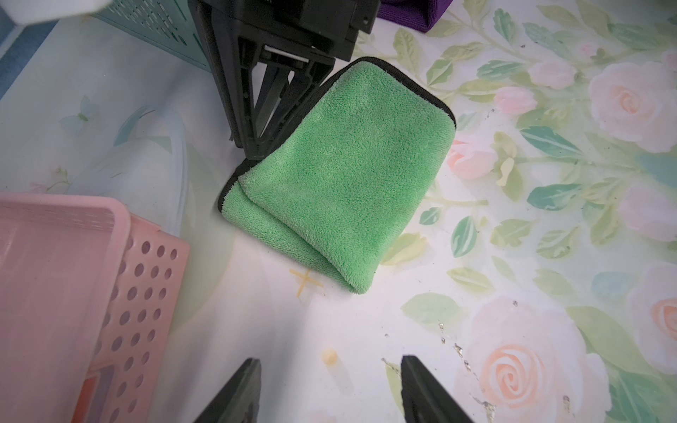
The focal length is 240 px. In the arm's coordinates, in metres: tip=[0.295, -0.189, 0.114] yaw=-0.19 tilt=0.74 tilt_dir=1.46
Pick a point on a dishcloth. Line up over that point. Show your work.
Dishcloth: at (347, 175)
Going straight down, the gripper lands at: (343, 320)
Gap right in the picture: about 0.007 m
Gap up in the picture: about 0.111 m
Picture right, in the arm's axes = (cos(yaw), sin(yaw)) = (cos(-0.19), sin(-0.19)) = (0.982, -0.189)
Picture up, in the arm's axes = (-sin(yaw), cos(yaw)) = (0.189, 0.982)
Move = gap right * picture right + gap up * picture up = 0.007 * (0.982, -0.189) + 0.111 * (0.189, 0.982) = (0.028, 0.108) m
Target = tip + move = (0.295, -0.189) + (0.028, 0.108) = (0.323, -0.081) m
Length of the move = sqrt(0.028^2 + 0.108^2) = 0.112 m
Lined up before moving (within 0.02 m)? 0.112 >= 0.02, so no
